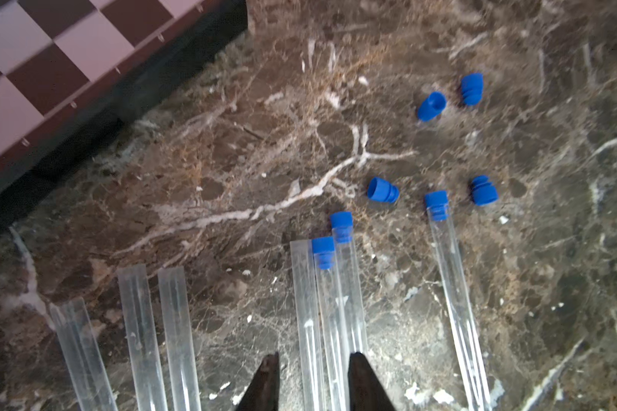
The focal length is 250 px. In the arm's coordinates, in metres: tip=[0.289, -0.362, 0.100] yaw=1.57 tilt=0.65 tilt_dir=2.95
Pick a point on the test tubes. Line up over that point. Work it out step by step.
Test tubes: pixel (306, 314)
Going straight down, the gripper lands at: (292, 317)
Gap right in the image ≈ 0.010 m
Gap up in the image ≈ 0.001 m
Image right, in the arm's axes = (cos(yaw), sin(yaw)) = (cos(1.57), sin(1.57)) = (0.001, 1.000)
Image up, in the arm's axes = (-sin(yaw), cos(yaw)) = (-1.000, 0.001)
Move = gap right × image right + gap up × image up = 0.010 × (0.001, 1.000) + 0.001 × (-1.000, 0.001) = (-0.001, 0.010) m
New position = tip + move = (0.289, -0.362) + (-0.001, 0.010) = (0.288, -0.352) m
Distance to move = √((-0.001)² + 0.010²) = 0.010 m
Lined up already (within 0.02 m)? 0.010 < 0.02, so yes
